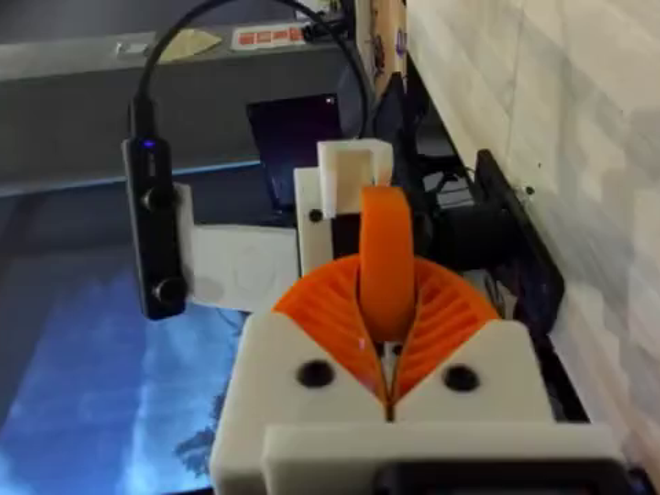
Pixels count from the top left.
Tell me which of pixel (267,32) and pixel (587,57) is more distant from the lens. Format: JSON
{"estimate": "pixel (267,32)"}

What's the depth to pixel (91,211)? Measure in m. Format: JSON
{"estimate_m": 3.32}

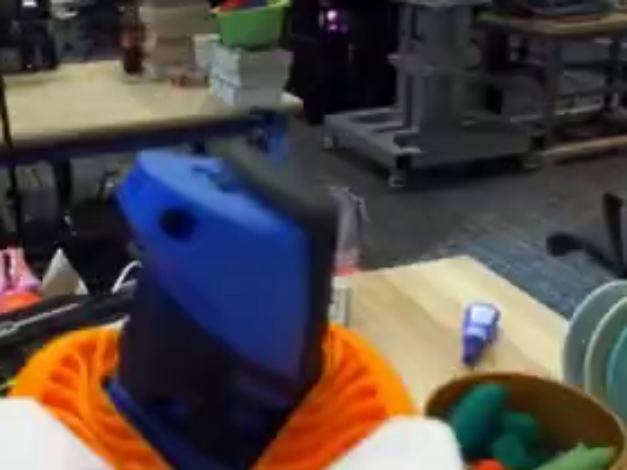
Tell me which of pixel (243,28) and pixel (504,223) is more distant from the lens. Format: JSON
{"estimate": "pixel (504,223)"}

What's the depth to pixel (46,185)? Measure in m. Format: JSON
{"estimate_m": 3.07}

